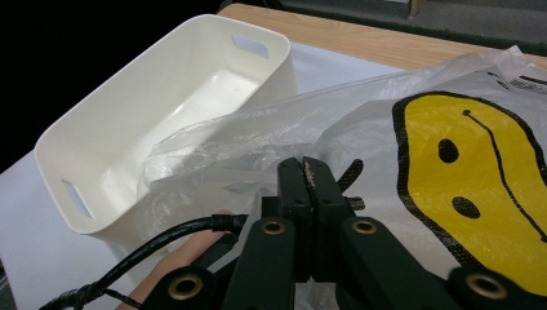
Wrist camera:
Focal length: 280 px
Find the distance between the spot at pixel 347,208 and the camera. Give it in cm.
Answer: It's 8 centimetres away.
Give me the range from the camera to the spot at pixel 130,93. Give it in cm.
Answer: Somewhere near 38 centimetres.
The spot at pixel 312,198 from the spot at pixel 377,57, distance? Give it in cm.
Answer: Roughly 38 centimetres.
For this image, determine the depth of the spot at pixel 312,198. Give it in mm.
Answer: It's 84 millimetres away.
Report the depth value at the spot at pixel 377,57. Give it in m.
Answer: It's roughly 0.40 metres from the lens.
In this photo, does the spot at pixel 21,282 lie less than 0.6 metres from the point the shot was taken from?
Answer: Yes.
